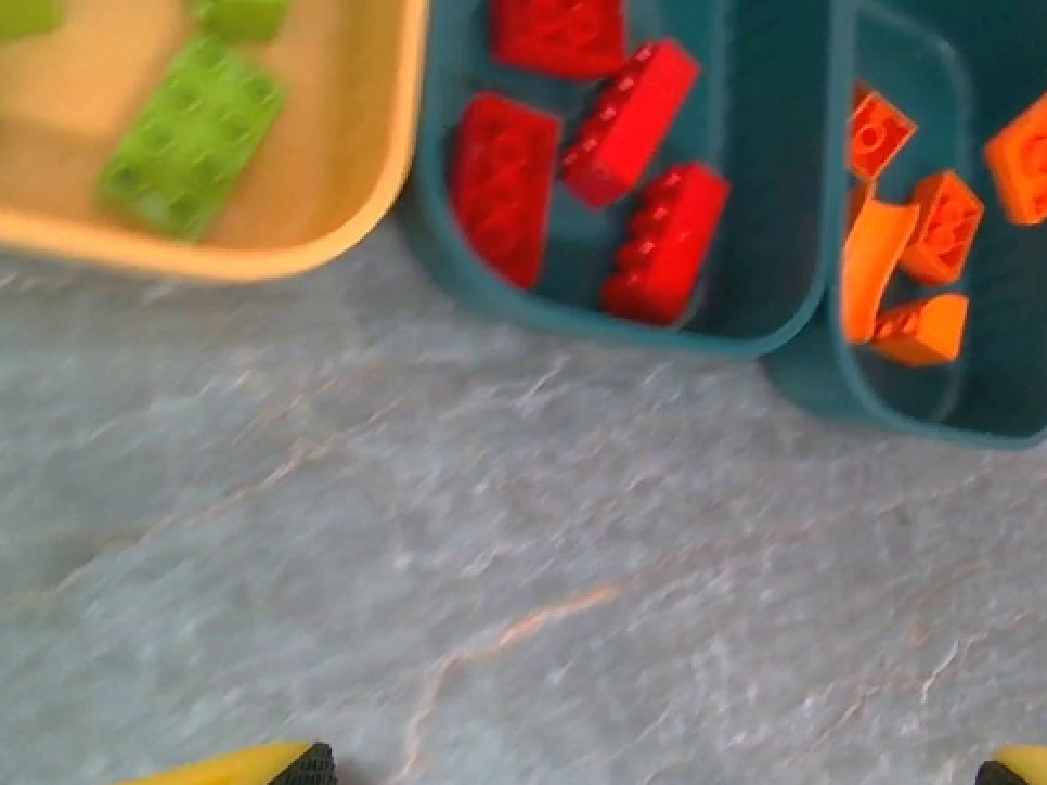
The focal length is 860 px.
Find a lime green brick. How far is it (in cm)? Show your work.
Position in the image: (174, 172)
Endpoints: (141, 222), (245, 62)
Size in pixels = √((245 − 141)² + (222 − 62)²) = 191 px
Actual size ≈ 6.3 cm
Depth = focal length × actual size ÷ size in pixels = 860 × 6.3 ÷ 191 = 28.4 cm
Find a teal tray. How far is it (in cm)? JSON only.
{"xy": [757, 11], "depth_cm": 37.4}
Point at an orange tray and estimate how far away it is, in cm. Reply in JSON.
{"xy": [70, 87], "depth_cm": 25.9}
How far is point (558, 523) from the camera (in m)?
0.345
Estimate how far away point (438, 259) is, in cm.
27.6
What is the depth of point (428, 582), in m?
0.316
